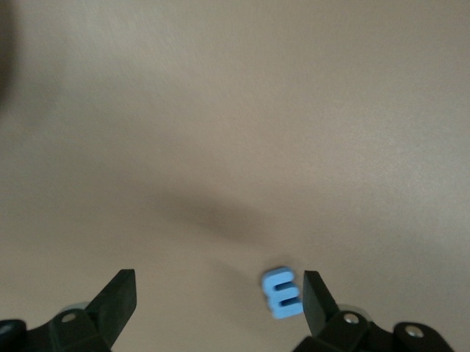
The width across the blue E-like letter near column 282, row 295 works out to 26 mm.
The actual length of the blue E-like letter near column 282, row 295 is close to 38 mm.
